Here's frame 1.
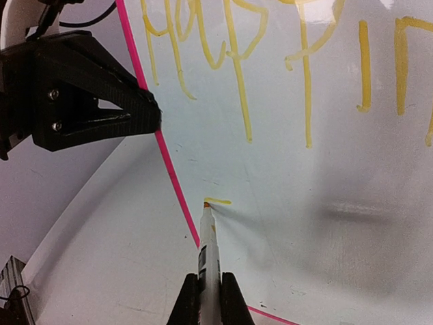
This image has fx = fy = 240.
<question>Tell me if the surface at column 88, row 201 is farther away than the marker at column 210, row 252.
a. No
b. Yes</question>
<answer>b. Yes</answer>
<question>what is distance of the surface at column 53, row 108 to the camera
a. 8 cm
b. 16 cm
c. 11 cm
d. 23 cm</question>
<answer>c. 11 cm</answer>
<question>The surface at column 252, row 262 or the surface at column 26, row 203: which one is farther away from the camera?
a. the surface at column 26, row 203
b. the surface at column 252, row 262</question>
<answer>a. the surface at column 26, row 203</answer>
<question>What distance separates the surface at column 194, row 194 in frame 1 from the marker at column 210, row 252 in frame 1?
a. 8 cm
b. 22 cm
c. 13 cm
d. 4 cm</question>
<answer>d. 4 cm</answer>
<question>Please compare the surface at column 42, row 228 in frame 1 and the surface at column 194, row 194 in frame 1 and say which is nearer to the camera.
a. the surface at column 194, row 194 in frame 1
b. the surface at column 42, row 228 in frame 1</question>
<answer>a. the surface at column 194, row 194 in frame 1</answer>
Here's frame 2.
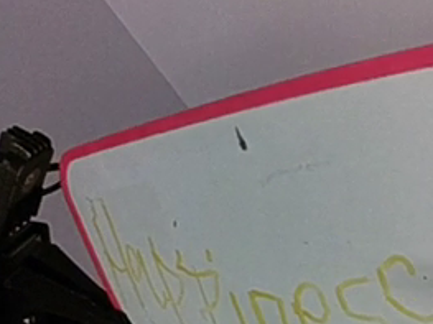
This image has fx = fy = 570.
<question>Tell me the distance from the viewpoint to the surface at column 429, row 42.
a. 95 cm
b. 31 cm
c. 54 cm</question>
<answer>c. 54 cm</answer>
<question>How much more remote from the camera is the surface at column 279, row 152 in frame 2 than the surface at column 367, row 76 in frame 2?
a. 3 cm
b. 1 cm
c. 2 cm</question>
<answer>a. 3 cm</answer>
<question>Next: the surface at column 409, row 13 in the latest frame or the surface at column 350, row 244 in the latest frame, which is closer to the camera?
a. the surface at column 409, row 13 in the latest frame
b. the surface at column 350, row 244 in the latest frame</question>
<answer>b. the surface at column 350, row 244 in the latest frame</answer>
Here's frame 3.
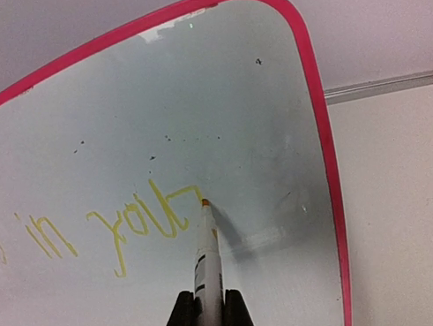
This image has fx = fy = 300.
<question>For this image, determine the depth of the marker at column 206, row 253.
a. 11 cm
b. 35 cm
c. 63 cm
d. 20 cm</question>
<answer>a. 11 cm</answer>
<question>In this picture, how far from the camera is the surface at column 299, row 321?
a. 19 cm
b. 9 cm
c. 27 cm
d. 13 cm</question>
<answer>a. 19 cm</answer>
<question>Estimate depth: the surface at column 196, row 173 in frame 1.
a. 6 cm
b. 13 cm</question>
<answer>b. 13 cm</answer>
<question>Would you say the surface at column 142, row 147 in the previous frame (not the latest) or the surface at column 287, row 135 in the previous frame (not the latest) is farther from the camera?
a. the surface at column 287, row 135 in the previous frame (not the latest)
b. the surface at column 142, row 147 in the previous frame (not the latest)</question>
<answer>b. the surface at column 142, row 147 in the previous frame (not the latest)</answer>
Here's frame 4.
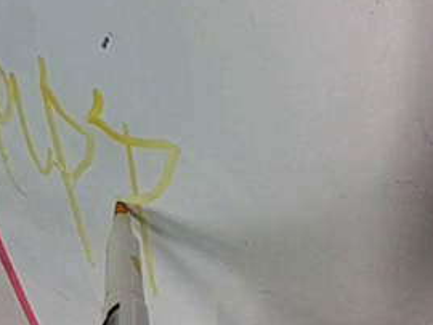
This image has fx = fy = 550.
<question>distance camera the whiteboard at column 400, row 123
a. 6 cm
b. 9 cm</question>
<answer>b. 9 cm</answer>
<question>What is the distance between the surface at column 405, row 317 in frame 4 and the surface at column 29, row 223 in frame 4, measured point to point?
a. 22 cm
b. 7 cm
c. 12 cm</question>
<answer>c. 12 cm</answer>
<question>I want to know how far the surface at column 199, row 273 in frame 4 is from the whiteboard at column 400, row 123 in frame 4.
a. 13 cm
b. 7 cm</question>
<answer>b. 7 cm</answer>
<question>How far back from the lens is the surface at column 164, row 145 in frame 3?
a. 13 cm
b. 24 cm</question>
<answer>a. 13 cm</answer>
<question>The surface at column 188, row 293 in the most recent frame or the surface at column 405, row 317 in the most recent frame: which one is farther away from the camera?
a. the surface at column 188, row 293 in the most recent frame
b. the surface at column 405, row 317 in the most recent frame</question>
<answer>a. the surface at column 188, row 293 in the most recent frame</answer>
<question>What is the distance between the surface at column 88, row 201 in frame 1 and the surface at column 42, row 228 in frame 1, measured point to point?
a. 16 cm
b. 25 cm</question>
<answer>a. 16 cm</answer>
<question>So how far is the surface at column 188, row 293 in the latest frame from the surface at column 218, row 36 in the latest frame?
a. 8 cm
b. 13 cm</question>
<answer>a. 8 cm</answer>
